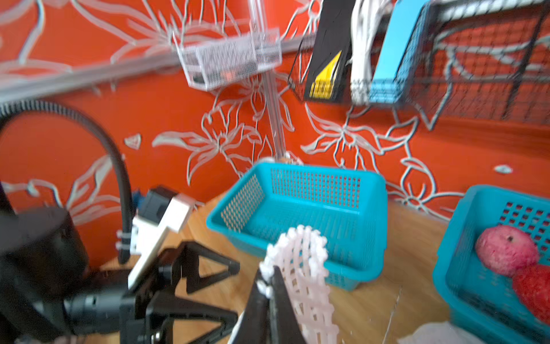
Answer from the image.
I need to know which of the spot at pixel (400, 297) and the spot at pixel (469, 312) is farther from the camera. Reply in plain English. Answer: It's the spot at pixel (400, 297).
Looking at this photo, is the spot at pixel (431, 173) or the spot at pixel (456, 65) farther from where the picture was taken? Reply in plain English. Answer: The spot at pixel (431, 173) is further.
What's the depth to the spot at pixel (473, 23)? Reply in plain English. Answer: Approximately 30.6 cm.
Camera distance of the spot at pixel (65, 332)? Reply in plain English. Answer: The camera is 19.4 cm from the spot at pixel (65, 332).
Find the depth of the spot at pixel (438, 232). Reply in plain English. Answer: Approximately 42.0 cm.
If you measured straight from the spot at pixel (456, 65) to the spot at pixel (431, 173) with a ruler, what would you get? Reply in plain English. Answer: I'd say 21.5 cm.
Calculate the distance from the spot at pixel (473, 23) to the spot at pixel (438, 232). Reply in plain English. Answer: Looks like 36.7 cm.
I need the actual distance from the spot at pixel (469, 312) to the spot at pixel (65, 332), not the on-screen one. Reply in plain English. Answer: Roughly 43.6 cm.
